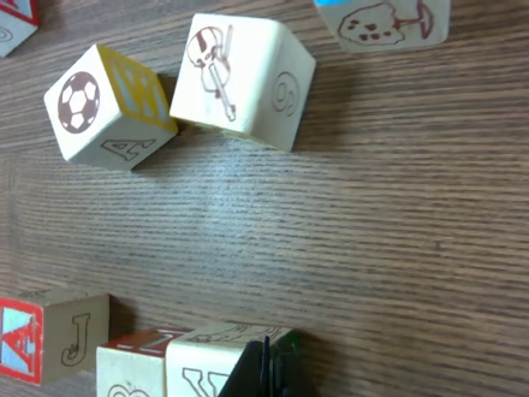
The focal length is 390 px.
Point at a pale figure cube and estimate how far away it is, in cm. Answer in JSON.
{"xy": [248, 65], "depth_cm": 10.2}
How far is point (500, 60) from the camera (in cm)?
10.3
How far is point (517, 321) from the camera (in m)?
0.100
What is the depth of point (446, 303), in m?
0.108
